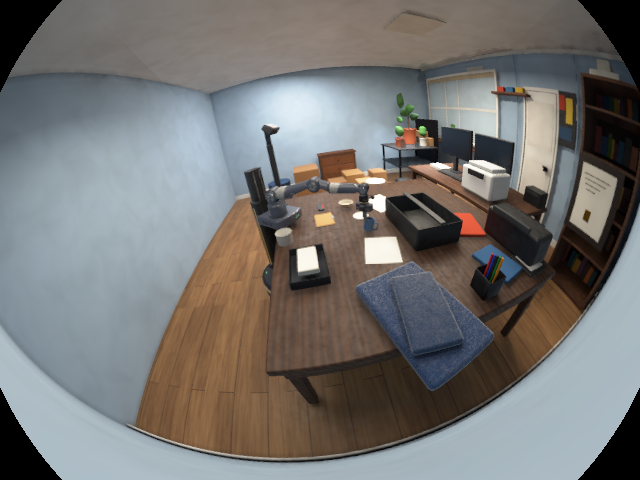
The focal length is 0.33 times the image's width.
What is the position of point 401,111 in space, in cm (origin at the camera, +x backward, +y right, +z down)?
(-410.2, 191.4, -301.7)

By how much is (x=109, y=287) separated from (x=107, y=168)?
3.666ft

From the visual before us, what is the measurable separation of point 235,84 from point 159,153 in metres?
2.829

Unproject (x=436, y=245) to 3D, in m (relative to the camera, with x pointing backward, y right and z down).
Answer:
(-1.210, 0.740, 0.035)

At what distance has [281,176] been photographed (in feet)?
16.464

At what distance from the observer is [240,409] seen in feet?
3.661

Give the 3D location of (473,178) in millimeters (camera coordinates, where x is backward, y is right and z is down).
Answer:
(-1773, 1624, -651)

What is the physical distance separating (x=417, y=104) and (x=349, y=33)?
10.667ft

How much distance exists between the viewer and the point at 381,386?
3.874ft

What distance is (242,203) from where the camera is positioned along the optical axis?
484.4 centimetres

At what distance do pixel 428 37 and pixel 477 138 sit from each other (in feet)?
5.779

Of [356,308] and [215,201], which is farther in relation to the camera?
[215,201]

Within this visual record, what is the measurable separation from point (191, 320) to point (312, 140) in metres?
4.407

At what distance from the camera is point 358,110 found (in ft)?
14.268

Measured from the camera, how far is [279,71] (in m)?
3.488

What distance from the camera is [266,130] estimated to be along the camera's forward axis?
1.432 m

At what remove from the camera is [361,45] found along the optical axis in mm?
2408

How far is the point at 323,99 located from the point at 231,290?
439.5cm

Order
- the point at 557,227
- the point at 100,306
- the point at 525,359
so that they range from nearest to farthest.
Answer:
1. the point at 525,359
2. the point at 100,306
3. the point at 557,227

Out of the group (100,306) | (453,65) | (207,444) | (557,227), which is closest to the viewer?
(207,444)

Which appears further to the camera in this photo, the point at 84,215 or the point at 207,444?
the point at 84,215

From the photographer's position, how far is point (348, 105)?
426.9 centimetres
